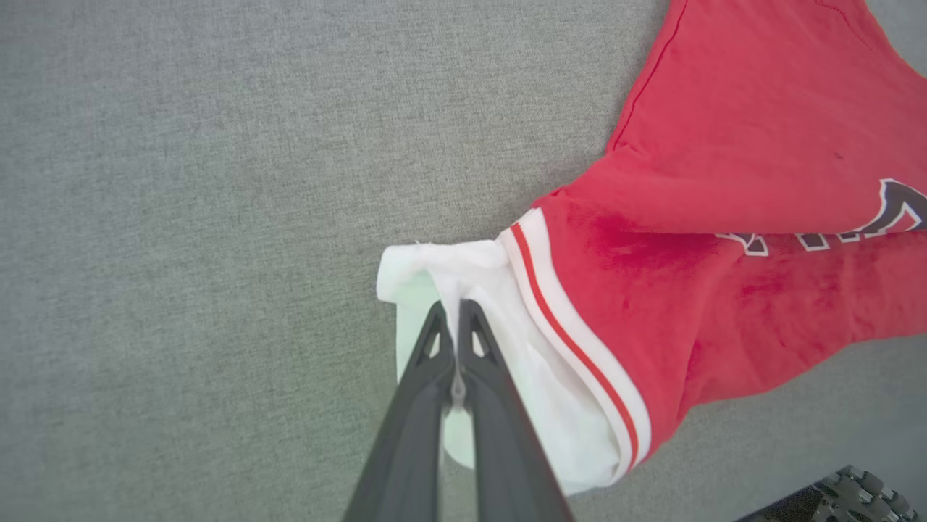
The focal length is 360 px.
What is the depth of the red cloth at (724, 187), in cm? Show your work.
Physical size ~ 16.9 cm
Opposite edges: (656, 37), (807, 368)
Apparent size = sqrt((807 - 656)**2 + (368 - 37)**2) = 364 px
Distance from the camera = focal length * physical size / apparent size = 360 * 16.9 / 364 = 16.7 cm
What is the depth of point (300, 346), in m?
0.136
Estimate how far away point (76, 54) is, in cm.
14.6
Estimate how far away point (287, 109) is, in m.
0.151
